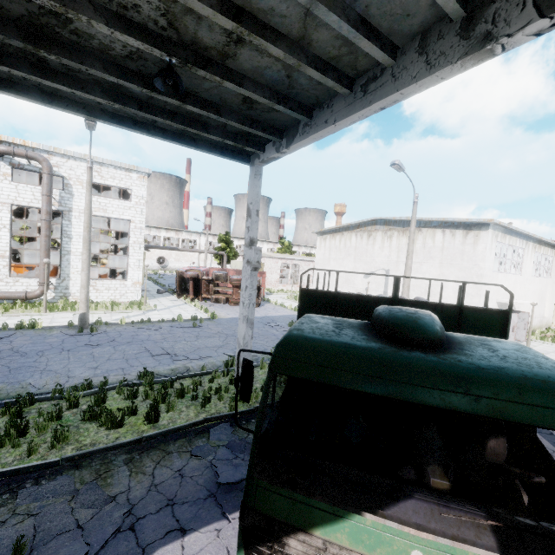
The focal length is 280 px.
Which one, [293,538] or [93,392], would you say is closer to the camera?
[293,538]

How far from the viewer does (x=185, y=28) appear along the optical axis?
473cm

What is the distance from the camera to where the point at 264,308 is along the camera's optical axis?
25.9 meters

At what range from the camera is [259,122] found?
7.43 metres

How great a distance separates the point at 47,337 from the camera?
1308 centimetres

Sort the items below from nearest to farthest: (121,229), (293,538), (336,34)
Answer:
1. (293,538)
2. (336,34)
3. (121,229)

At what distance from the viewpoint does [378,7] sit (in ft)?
13.9

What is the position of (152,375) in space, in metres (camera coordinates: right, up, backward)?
(-4.19, -3.29, -9.27)

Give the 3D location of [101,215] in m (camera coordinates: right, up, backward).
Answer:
(-14.04, 4.96, -22.19)

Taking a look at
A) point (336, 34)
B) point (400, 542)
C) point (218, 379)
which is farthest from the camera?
point (218, 379)

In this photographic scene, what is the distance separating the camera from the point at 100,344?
1263cm

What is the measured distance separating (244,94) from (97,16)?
2673 millimetres

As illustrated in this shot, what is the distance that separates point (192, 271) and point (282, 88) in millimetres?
22278

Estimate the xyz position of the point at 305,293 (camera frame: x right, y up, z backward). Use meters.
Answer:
(0.52, -0.30, -5.13)

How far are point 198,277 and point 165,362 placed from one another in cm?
1561

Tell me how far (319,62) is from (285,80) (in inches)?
35.7

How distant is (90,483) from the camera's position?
514 cm

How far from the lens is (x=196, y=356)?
39.7ft

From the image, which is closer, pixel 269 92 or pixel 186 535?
pixel 186 535

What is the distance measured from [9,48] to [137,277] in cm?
2045

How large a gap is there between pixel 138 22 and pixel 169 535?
331 inches

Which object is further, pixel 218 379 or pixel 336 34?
pixel 218 379

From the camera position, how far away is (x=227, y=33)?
480cm
